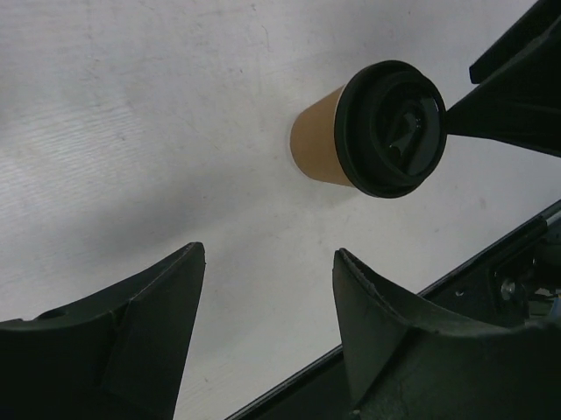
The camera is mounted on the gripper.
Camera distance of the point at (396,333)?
roughly 67 millimeters

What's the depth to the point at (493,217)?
roughly 437 millimeters

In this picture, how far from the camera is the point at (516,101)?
roughly 178 millimeters

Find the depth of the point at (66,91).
roughly 224 millimeters

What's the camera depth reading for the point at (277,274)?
roughly 304 millimeters

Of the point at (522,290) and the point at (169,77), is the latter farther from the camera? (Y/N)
N

